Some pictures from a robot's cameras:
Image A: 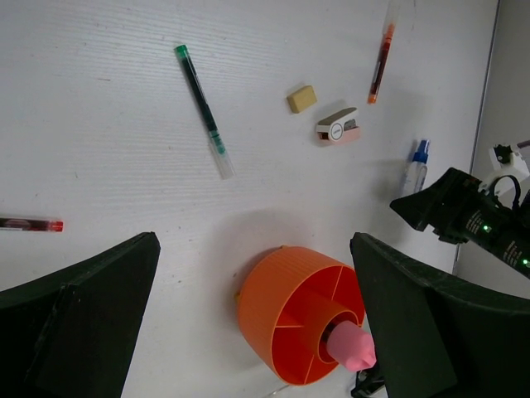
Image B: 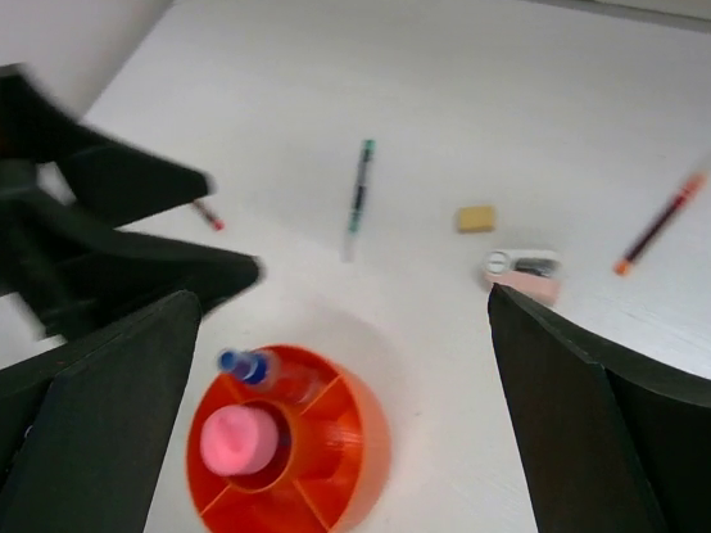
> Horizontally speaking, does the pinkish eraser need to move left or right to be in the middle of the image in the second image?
right
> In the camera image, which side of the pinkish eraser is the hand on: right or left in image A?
left
